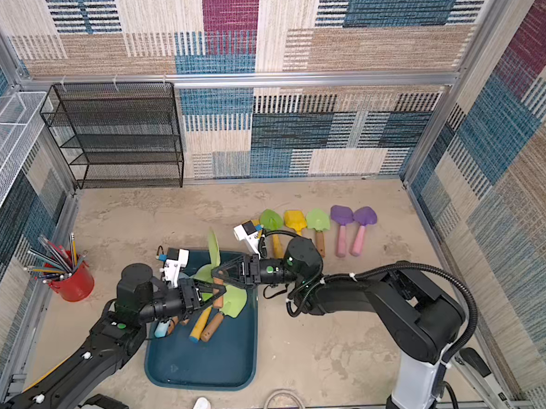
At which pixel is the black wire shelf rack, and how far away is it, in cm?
(106, 134), 111.0 cm
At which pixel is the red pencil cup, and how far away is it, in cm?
(83, 278), 98.1 cm
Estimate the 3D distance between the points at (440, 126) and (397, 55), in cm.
29.0
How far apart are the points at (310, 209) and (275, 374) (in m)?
0.523
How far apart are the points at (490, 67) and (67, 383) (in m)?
1.132
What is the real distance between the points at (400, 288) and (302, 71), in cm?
65.1
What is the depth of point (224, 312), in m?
0.912
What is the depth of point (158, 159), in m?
1.183
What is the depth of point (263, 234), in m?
0.805
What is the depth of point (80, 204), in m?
1.204
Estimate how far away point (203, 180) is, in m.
1.259
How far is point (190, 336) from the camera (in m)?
0.851
